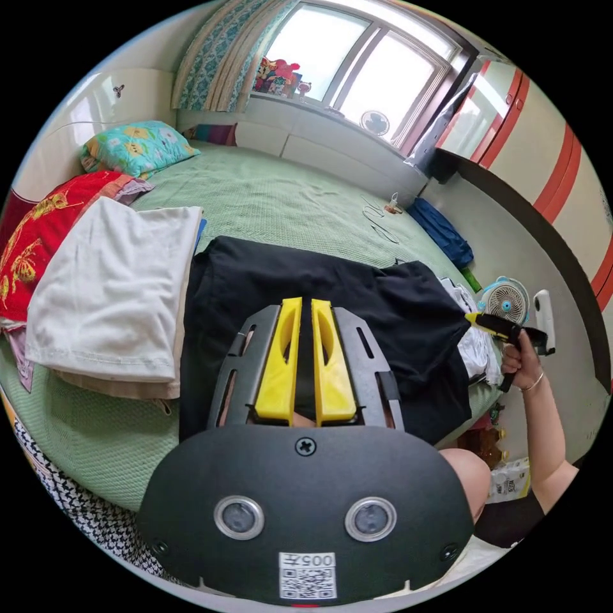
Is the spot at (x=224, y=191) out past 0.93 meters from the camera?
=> no
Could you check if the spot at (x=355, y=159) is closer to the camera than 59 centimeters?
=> no
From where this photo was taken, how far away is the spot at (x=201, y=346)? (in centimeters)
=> 20.5 centimeters
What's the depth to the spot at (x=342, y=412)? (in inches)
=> 2.5 inches
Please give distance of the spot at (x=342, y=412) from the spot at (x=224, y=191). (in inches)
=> 28.1 inches
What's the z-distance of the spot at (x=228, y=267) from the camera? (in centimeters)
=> 26.9 centimeters
